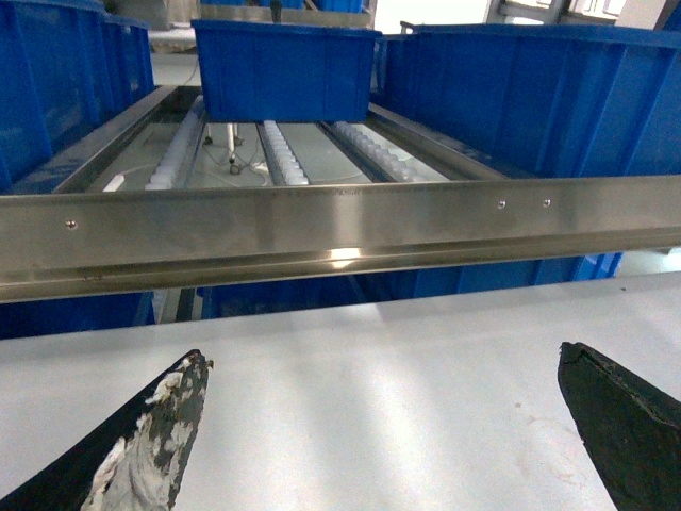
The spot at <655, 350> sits 52.0 cm from the camera.
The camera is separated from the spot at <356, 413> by 40.9 cm.
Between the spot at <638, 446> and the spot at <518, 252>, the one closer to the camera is the spot at <638, 446>.
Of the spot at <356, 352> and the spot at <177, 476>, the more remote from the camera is the spot at <356, 352>.
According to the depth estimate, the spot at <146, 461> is 7.4 cm from the camera.
